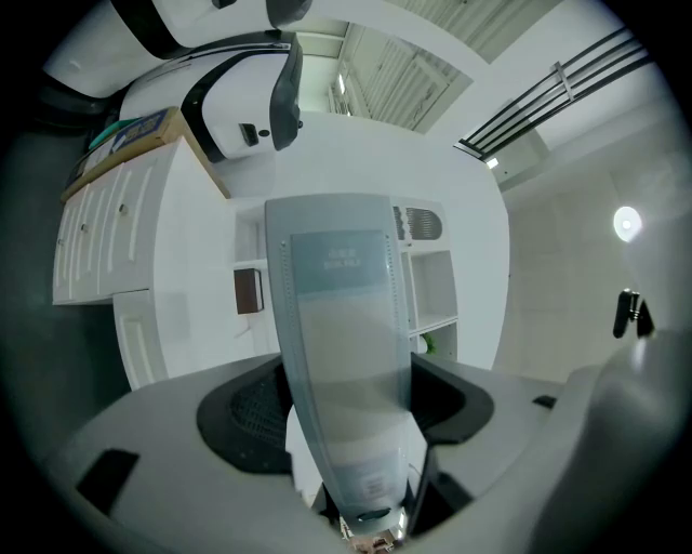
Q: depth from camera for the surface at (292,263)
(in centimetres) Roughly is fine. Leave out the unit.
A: 8
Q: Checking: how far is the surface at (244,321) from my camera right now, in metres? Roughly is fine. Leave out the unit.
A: 0.69
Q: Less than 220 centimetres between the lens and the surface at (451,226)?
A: yep
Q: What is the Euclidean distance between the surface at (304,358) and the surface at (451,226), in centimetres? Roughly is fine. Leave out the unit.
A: 148
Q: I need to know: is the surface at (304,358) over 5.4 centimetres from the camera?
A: yep
